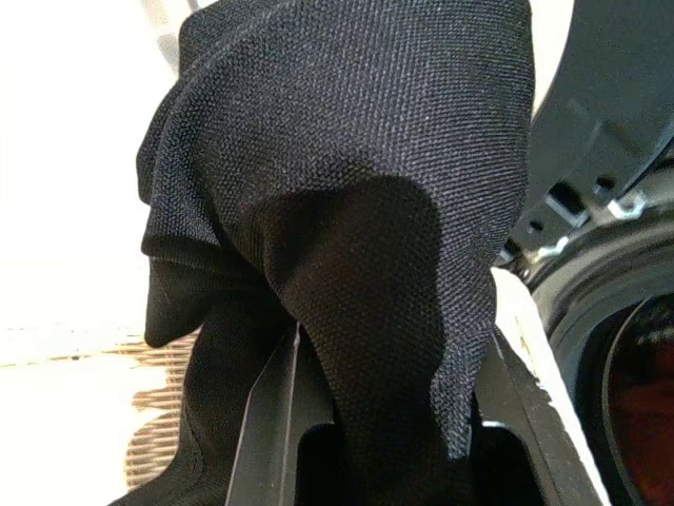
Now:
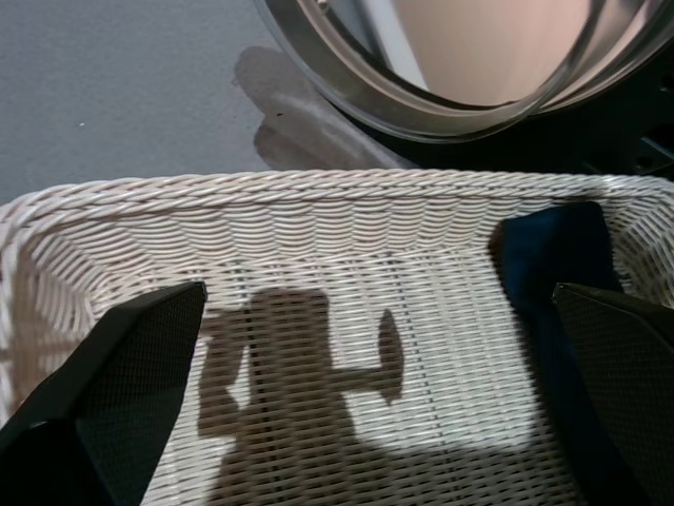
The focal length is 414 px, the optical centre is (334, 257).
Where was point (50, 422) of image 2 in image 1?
on the gripper
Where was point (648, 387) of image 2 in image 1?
on the gripper
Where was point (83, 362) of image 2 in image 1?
on the gripper
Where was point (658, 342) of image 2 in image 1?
on the gripper
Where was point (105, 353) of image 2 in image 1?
on the gripper
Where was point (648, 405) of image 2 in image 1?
on the gripper
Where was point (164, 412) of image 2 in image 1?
on the gripper
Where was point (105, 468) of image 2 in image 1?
on the gripper
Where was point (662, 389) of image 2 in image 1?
on the gripper
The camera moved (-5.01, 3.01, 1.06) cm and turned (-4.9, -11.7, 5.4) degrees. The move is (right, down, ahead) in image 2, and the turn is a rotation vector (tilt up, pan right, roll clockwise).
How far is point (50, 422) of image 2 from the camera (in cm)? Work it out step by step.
Same point in image 1: it moves with the camera, so can't triangulate
Depth ≈ 5.8 cm
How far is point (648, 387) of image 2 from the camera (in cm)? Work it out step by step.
Same point in image 1: it moves with the camera, so can't triangulate
Depth ≈ 7.7 cm
